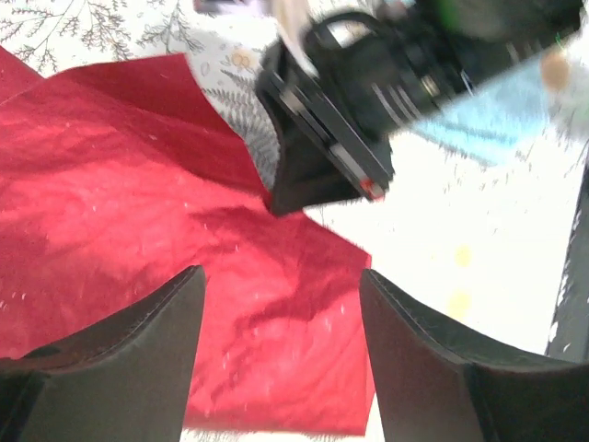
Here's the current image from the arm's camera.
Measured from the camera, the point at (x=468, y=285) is 14.0 inches away.
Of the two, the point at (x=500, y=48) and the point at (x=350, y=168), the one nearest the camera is the point at (x=500, y=48).
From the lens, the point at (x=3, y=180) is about 9.6 inches away.
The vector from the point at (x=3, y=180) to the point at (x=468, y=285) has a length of 14.4 inches.
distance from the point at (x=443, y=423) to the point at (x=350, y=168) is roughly 6.5 inches
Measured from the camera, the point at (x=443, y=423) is 2.8 inches away.
